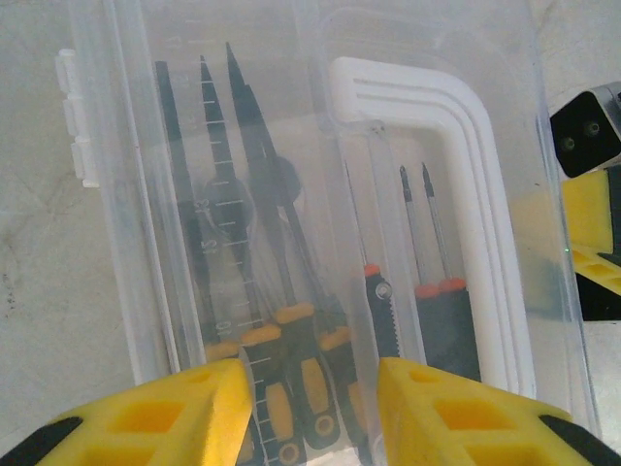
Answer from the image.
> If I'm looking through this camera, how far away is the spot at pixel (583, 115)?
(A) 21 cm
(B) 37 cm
A
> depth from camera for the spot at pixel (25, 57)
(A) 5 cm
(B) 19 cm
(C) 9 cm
B
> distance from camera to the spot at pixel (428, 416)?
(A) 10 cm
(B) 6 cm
B
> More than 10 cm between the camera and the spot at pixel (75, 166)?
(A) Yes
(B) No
A
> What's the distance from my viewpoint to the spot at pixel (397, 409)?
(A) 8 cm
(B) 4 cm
A
